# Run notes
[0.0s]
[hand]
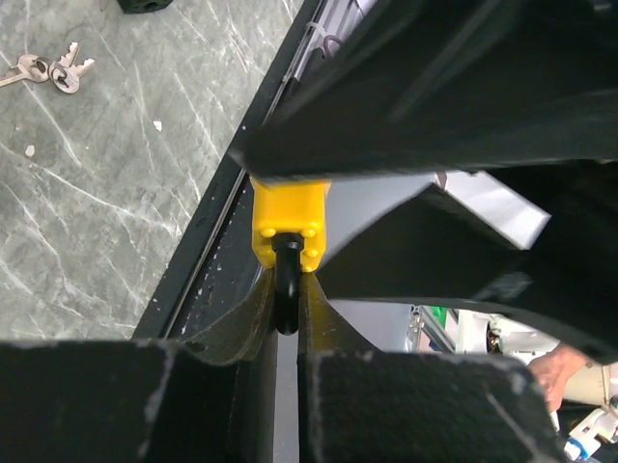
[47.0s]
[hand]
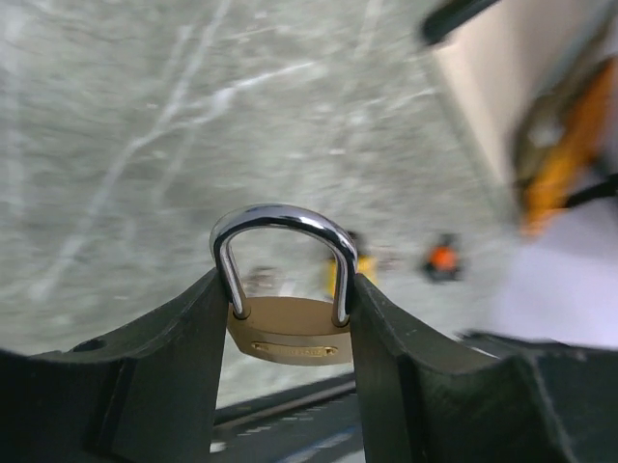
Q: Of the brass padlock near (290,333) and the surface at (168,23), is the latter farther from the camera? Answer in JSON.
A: {"answer": true}
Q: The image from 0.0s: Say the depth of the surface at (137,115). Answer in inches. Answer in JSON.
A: {"answer_in": 12.7}
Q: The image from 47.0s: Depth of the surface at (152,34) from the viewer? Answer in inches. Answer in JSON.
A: {"answer_in": 8.3}
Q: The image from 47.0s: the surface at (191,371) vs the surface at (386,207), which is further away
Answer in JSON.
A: {"answer": "surface at (386,207)"}
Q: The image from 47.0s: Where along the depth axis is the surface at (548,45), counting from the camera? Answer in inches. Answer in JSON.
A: {"answer_in": 19.0}
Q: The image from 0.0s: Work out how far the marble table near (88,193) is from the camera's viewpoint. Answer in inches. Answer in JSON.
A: {"answer_in": 11.3}
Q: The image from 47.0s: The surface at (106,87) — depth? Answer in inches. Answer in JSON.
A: {"answer_in": 8.0}
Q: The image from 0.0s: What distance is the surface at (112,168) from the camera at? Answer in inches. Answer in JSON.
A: {"answer_in": 11.9}
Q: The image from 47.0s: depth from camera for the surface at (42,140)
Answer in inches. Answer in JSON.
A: {"answer_in": 7.6}
